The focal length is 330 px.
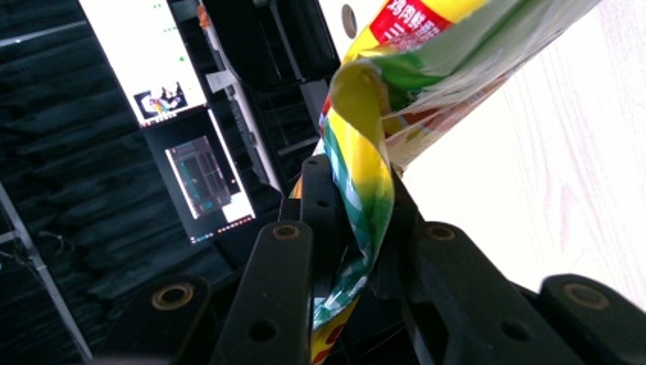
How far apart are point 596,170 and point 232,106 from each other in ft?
4.984

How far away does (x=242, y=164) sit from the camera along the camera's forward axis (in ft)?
5.669

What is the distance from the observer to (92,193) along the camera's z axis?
6.145ft

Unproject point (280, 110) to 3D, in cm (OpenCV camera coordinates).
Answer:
(-24.9, -42.0, 193.1)

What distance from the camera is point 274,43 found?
3.958ft

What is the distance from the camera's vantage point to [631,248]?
0.242 m

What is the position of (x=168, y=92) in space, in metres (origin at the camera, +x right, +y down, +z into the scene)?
(-0.731, -0.428, 1.556)

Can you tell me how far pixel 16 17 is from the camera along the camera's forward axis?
176.3 cm

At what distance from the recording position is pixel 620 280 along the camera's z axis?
0.851ft

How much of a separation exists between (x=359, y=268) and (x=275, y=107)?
75.47 inches

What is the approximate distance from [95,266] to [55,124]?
83.5 cm

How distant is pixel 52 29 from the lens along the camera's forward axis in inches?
70.52

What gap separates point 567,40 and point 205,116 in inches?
63.34

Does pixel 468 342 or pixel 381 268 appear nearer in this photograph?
pixel 468 342

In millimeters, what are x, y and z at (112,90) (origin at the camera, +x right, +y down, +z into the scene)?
(-1197, -522, 1856)

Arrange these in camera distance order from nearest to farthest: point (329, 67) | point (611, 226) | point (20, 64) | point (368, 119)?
point (368, 119) → point (611, 226) → point (329, 67) → point (20, 64)

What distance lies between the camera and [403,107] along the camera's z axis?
10.0cm

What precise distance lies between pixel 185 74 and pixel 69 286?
1406mm

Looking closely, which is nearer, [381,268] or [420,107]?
[381,268]

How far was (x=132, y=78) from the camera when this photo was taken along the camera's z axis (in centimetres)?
151.2

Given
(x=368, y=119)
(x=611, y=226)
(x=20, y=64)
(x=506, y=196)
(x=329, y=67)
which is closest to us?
(x=368, y=119)

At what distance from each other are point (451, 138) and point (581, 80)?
15.9 cm

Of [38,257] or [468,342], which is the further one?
[38,257]
